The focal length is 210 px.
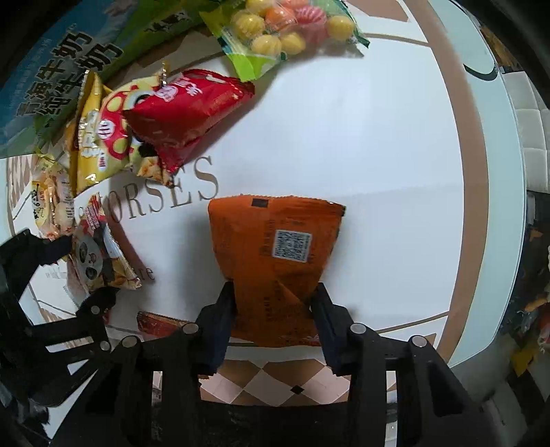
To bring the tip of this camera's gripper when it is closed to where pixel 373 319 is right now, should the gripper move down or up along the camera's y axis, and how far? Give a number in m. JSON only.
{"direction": "down", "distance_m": 0.032}

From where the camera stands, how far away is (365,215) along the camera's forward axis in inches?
4.94

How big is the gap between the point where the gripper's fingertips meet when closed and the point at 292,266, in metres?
0.042

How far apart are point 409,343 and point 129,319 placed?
0.266 metres

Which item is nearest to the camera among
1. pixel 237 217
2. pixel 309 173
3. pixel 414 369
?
pixel 414 369

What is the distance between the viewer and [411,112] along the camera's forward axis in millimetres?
100

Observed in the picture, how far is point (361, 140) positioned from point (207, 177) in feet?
0.334

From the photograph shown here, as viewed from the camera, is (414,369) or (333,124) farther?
(333,124)

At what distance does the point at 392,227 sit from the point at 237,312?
0.361 feet

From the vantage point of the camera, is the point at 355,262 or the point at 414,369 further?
the point at 355,262

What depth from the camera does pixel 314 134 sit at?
0.114 meters

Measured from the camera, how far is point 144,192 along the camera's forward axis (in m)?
0.144

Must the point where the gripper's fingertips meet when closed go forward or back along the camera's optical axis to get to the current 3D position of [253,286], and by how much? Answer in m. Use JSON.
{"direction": "back", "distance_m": 0.030}

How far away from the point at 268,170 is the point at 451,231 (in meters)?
0.141

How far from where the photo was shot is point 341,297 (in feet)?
0.476

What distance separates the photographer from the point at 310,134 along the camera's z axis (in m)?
0.115

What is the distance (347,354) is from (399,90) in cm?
15.4

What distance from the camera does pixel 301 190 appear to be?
127mm

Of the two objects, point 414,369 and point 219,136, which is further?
point 219,136

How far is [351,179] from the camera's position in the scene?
0.119 metres

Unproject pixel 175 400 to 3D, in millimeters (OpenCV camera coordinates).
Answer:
(-27, 46, 40)

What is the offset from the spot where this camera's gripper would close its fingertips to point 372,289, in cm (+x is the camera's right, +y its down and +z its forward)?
(7.1, 0.4, 1.1)

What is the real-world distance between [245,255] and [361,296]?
9.9 centimetres

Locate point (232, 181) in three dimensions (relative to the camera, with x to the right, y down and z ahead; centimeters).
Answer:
(-2.7, -3.4, 13.3)

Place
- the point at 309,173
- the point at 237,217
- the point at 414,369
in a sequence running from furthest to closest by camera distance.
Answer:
the point at 309,173, the point at 237,217, the point at 414,369

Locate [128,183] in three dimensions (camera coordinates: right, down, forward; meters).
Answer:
(-0.123, -0.043, 0.145)

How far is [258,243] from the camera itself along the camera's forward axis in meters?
0.090
